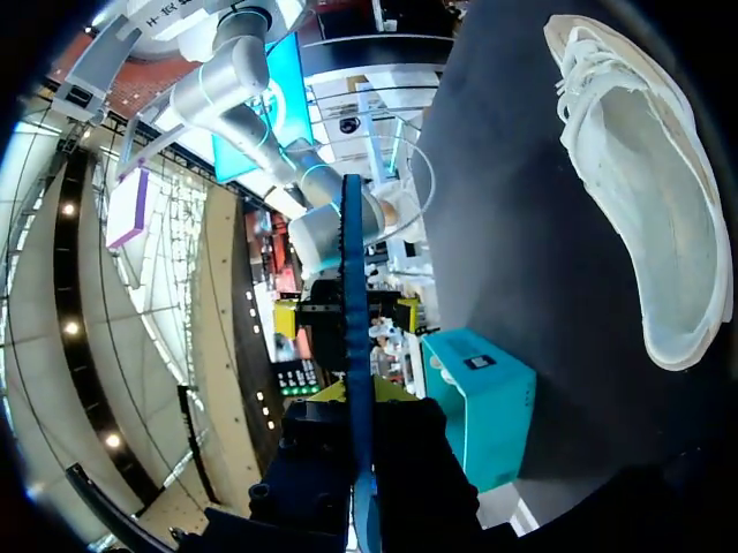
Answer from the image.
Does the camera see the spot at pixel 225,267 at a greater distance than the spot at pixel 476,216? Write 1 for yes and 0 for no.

1

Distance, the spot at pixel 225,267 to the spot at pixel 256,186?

2.13m

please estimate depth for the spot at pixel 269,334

6.47m

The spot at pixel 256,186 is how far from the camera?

4.68m

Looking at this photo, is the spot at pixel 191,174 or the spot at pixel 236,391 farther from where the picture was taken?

The spot at pixel 236,391

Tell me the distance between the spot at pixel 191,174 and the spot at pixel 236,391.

5.29m

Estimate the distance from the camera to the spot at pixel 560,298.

0.26m

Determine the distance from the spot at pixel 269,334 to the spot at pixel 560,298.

7.07m

